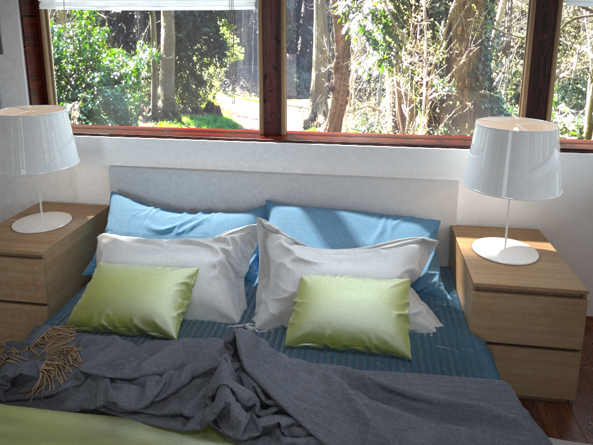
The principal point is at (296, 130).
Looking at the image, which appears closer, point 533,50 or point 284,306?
point 284,306

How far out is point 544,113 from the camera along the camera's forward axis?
256 centimetres

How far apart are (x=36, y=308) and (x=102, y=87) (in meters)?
1.21

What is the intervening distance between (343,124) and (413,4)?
0.72m

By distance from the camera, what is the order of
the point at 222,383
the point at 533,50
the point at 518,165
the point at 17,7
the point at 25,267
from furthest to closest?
1. the point at 17,7
2. the point at 533,50
3. the point at 25,267
4. the point at 518,165
5. the point at 222,383

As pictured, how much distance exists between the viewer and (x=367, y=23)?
103 inches

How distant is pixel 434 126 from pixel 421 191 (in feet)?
1.17

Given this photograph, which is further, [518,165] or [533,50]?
[533,50]

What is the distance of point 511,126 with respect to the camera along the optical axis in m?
2.33

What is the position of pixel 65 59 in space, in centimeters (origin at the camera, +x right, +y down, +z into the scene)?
(-132, -41, 289)

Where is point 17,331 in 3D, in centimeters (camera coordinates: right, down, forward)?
(-131, 94, 237)

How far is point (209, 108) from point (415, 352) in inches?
64.0

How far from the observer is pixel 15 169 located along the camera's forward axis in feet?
7.68

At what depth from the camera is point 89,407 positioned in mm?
1543

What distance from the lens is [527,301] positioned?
1.98 metres

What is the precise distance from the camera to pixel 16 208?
2975 millimetres

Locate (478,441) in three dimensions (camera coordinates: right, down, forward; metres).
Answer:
(0.48, 0.82, 1.34)

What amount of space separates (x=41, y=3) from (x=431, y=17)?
6.95ft

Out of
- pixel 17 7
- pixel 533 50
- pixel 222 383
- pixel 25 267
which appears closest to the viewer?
pixel 222 383

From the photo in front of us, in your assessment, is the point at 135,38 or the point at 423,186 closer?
the point at 423,186

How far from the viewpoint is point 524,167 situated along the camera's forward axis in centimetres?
201

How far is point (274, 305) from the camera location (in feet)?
6.78

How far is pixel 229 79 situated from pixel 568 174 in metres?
1.80
